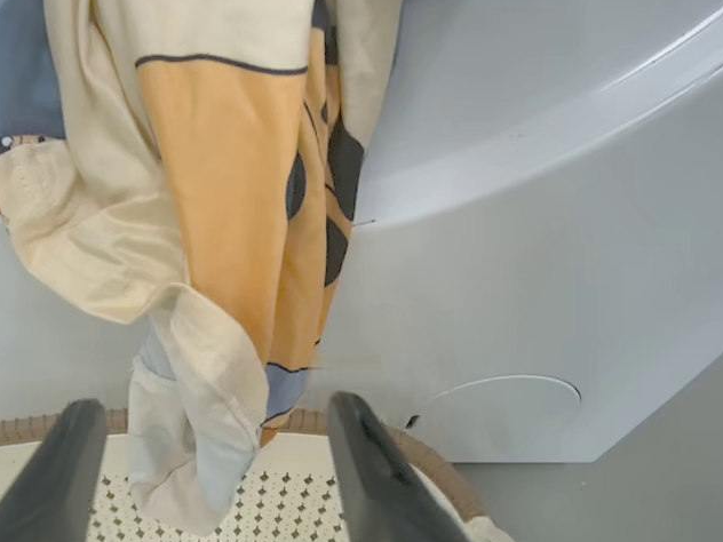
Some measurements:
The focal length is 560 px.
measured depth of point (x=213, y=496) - 20.7 centimeters
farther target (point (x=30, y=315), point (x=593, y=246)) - Point (x=593, y=246)
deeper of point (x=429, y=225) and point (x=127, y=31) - Point (x=429, y=225)
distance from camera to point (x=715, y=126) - 22.8 centimeters
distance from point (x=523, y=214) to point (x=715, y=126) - 6.8 centimeters
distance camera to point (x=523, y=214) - 24.2 centimeters
